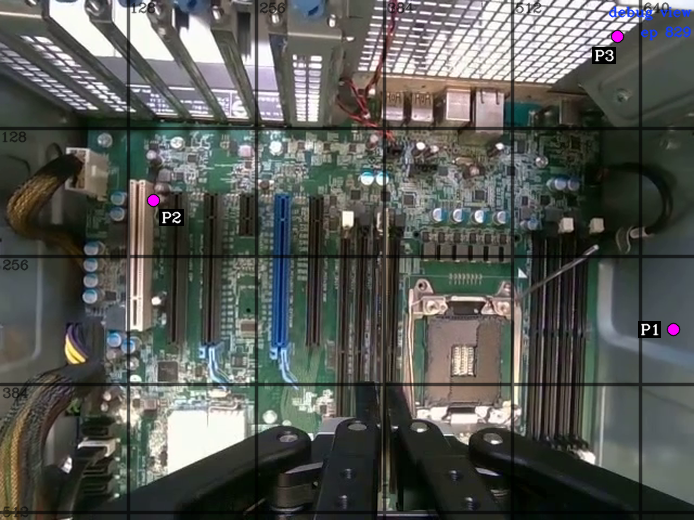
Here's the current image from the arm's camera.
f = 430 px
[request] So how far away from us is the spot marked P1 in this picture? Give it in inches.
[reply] 8.8 in
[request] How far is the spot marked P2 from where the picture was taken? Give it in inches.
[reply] 9.8 in
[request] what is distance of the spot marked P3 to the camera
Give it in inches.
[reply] 7.0 in
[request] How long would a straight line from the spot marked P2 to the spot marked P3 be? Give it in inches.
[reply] 9.7 in
